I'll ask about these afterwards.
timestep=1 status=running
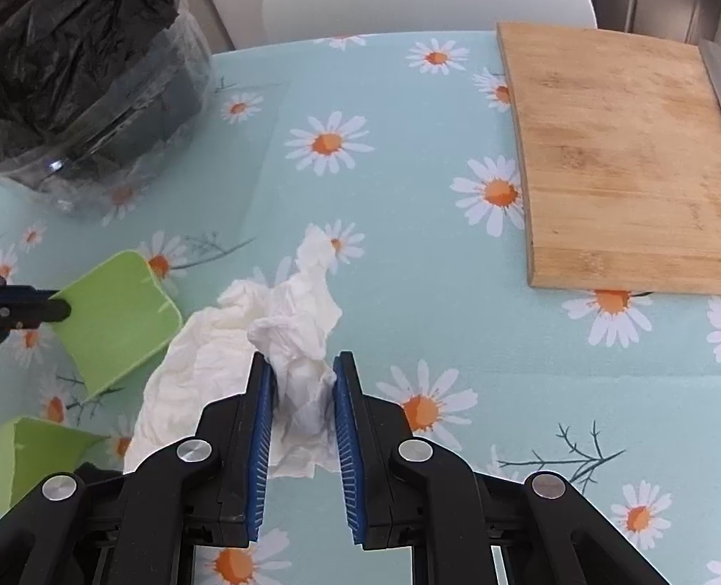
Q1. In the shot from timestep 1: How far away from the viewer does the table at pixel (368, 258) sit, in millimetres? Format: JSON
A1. {"estimate_mm": 273}

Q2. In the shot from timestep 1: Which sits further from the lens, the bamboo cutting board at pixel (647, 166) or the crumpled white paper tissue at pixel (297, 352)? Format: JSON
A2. {"estimate": "bamboo cutting board"}

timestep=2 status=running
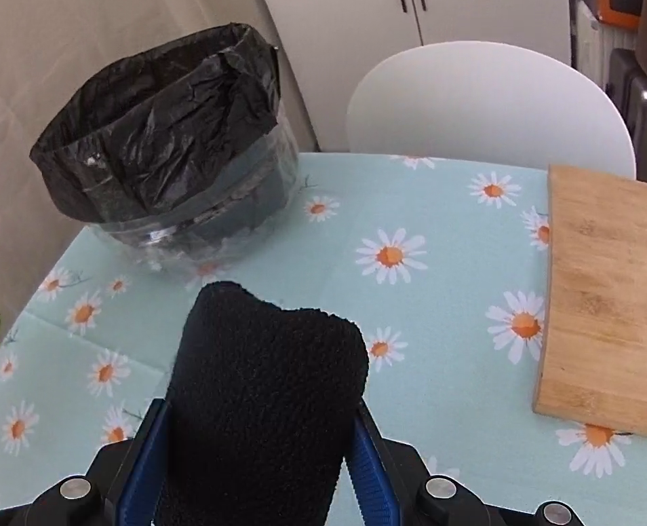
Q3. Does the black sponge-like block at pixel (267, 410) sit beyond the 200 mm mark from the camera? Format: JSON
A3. {"estimate": false}

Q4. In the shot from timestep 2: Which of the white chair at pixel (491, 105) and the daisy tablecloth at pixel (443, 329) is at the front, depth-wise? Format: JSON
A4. {"estimate": "daisy tablecloth"}

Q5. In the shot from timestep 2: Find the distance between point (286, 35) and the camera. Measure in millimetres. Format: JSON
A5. {"estimate_mm": 1352}

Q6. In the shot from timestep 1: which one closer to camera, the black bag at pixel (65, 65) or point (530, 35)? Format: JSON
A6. {"estimate": "black bag at pixel (65, 65)"}

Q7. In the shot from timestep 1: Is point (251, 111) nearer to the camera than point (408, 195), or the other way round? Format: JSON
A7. {"estimate": "point (408, 195)"}

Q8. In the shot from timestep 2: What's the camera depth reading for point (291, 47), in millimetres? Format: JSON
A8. {"estimate_mm": 1384}

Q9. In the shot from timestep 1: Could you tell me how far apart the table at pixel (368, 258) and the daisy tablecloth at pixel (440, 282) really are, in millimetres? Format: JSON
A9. {"estimate_mm": 47}

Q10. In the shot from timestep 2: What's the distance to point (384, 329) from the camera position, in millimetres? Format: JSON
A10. {"estimate_mm": 320}

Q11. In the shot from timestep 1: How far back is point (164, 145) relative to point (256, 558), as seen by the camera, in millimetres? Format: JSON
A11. {"estimate_mm": 107}

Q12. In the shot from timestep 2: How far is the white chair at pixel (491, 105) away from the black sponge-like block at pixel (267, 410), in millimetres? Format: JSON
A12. {"estimate_mm": 510}

